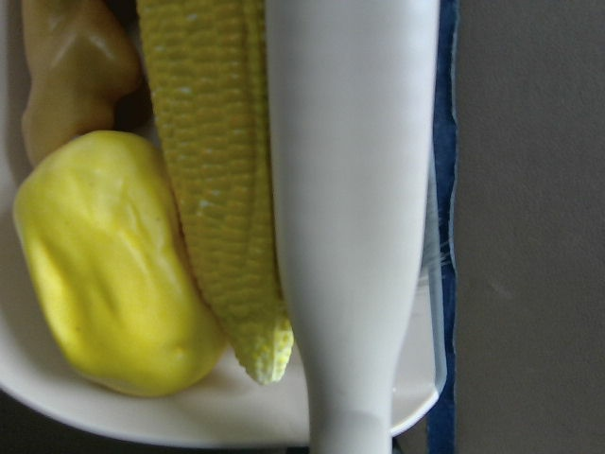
Prompt: am i right that point 188,328 is further from camera than point 536,402
Yes or no?
Response: no

Prompt: What's the length of the vector from point 104,257 to point 461,141? Reply in plain English.
Response: From point 104,257 to point 461,141 it is 123mm.

Prompt: how much deeper in the frame is point 579,282 than point 196,240
Reply in plain English.
Response: From the camera, point 579,282 is more distant than point 196,240 by 36mm.

